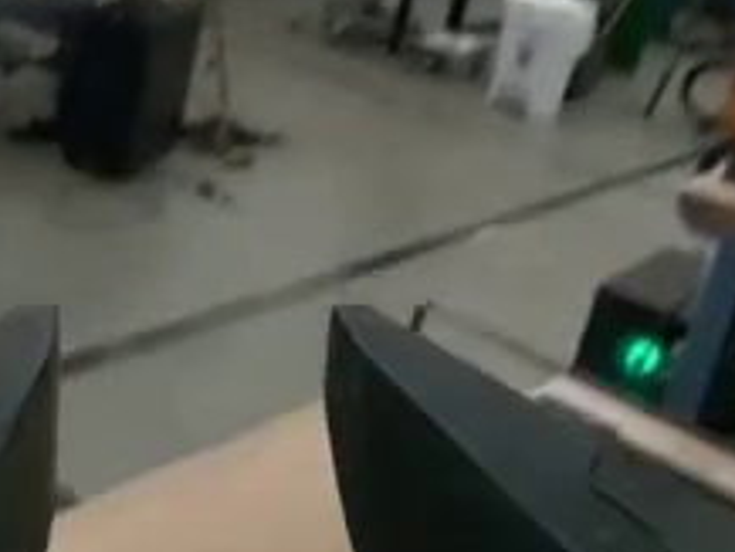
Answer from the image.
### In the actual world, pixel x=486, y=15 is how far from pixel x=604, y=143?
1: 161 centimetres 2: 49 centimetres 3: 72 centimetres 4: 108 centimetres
4

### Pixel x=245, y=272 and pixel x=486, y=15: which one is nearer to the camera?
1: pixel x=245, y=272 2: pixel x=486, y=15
1

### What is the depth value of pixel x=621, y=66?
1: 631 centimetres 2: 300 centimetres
1

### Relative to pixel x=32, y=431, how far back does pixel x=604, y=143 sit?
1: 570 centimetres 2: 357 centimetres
1

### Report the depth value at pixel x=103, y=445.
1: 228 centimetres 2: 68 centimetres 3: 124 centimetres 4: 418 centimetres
1

